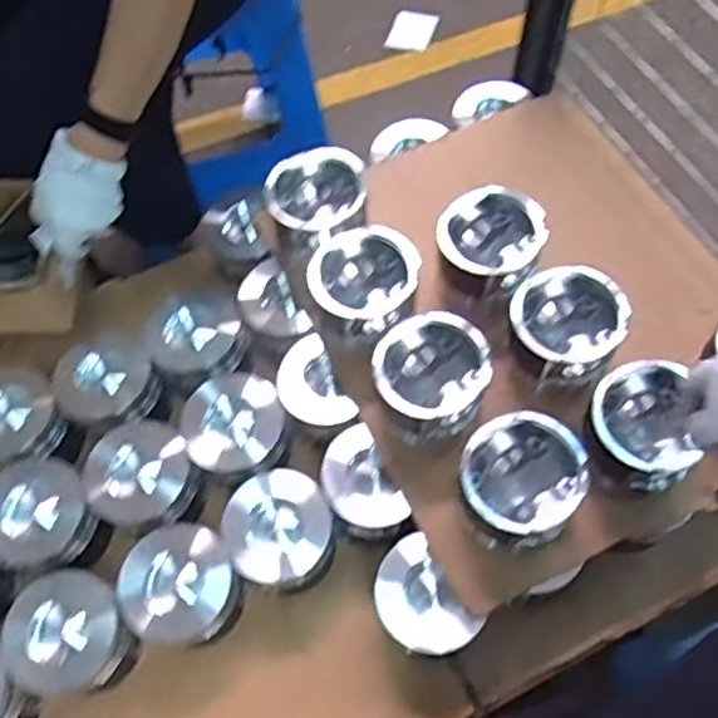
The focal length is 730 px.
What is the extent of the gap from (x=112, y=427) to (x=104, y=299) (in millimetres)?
206

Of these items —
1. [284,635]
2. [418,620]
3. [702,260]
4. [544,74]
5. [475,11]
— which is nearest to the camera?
[418,620]

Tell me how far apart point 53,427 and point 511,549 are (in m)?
0.544

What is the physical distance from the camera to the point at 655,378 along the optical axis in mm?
710

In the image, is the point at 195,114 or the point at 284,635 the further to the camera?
the point at 195,114

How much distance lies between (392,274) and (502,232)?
132mm

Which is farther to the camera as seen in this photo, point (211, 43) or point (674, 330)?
point (211, 43)

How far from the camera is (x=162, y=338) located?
850mm

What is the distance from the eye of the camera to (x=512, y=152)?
944 millimetres

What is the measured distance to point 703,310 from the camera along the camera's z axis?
2.746 ft

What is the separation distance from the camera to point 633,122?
906 millimetres

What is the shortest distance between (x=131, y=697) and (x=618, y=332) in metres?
0.631

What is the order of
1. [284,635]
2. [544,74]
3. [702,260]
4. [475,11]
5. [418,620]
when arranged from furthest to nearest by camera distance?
[475,11], [544,74], [702,260], [284,635], [418,620]

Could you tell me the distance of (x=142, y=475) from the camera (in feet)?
2.645

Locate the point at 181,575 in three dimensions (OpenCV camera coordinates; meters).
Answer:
(-0.182, 0.222, 0.750)

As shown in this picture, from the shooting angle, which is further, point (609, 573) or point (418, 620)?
point (609, 573)

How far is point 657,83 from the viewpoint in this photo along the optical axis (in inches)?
33.08

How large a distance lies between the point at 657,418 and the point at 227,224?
1.820 feet

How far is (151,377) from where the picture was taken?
2.843 ft

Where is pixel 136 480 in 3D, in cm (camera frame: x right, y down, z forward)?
(-24.4, 13.3, 79.9)

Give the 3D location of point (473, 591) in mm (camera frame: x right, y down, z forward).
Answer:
(112, 227, 711)

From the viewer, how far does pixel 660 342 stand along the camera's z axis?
84.4 cm

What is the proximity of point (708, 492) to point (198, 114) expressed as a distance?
118.1 cm
